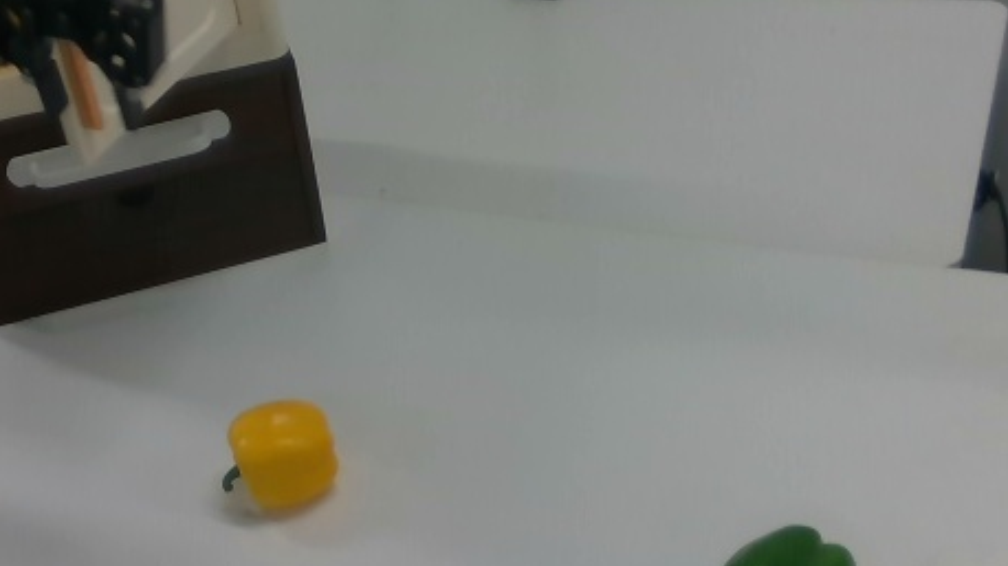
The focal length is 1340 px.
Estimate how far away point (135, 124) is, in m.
0.914
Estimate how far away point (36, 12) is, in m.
0.853
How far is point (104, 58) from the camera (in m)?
0.865
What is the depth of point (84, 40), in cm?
85.8
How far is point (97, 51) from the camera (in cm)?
86.1
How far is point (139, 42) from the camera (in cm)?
85.0
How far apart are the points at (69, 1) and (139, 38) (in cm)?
5.0
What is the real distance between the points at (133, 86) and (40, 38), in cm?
6.9
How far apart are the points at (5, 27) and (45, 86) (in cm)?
4.8
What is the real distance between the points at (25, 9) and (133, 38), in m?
0.072
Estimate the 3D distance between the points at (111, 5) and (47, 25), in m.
0.053
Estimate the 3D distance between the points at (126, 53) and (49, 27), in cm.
5.3
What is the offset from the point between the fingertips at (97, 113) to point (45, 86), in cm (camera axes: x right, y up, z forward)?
-3.3, 1.6, -1.6
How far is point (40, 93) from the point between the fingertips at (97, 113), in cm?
4.1
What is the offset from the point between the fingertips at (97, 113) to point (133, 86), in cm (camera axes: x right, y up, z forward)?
3.2, 1.3, -4.2
